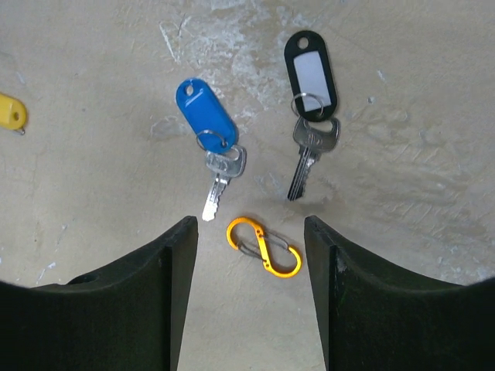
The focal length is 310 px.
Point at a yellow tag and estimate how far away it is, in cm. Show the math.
Pixel: (9, 112)
Edges: (13, 97), (13, 130)
Size in pixels = 130 - 97 = 33 px
True size: about 2.3 cm
Depth = focal length * true size / size in pixels = 310 * 2.3 / 33 = 21.6 cm
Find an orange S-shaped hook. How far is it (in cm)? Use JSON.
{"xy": [263, 246], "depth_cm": 18.8}
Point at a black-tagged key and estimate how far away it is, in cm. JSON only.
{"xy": [311, 73], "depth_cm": 16.2}
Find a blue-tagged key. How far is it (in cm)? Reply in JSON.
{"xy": [205, 114], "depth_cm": 17.9}
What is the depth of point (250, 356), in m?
0.212
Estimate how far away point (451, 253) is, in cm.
16.7
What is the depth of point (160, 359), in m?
0.090
